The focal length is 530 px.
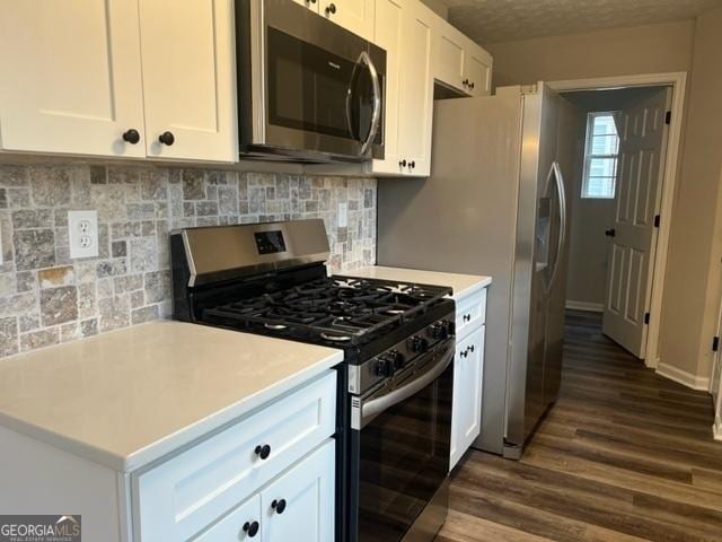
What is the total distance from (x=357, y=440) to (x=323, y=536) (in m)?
0.25

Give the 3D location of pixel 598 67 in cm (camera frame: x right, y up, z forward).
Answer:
(167, 143, 373)

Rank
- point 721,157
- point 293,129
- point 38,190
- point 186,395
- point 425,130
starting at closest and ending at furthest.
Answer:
point 186,395
point 38,190
point 293,129
point 425,130
point 721,157

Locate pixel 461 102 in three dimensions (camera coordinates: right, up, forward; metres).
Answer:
(0.48, 0.80, 2.50)

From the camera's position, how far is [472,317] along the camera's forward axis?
93.7 inches

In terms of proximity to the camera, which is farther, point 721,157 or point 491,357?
point 721,157

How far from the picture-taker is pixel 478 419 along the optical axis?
2.57 meters

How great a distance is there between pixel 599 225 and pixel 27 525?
216 inches

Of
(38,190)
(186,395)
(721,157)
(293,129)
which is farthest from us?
(721,157)

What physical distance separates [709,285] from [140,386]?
3.60 meters

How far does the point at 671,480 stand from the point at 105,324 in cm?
245

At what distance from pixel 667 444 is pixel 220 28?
9.28 ft

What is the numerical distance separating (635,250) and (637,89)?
133cm

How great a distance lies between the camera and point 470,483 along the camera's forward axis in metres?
2.35

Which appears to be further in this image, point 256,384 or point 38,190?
point 38,190

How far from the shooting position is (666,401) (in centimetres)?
330

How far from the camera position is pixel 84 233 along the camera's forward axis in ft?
4.53

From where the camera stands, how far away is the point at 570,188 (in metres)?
2.95

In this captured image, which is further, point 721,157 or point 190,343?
point 721,157

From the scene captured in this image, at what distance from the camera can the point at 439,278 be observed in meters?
2.47

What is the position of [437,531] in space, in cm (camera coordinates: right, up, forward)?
(29, -98, 199)

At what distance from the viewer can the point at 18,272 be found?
125 centimetres

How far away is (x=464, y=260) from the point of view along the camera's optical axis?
2592mm
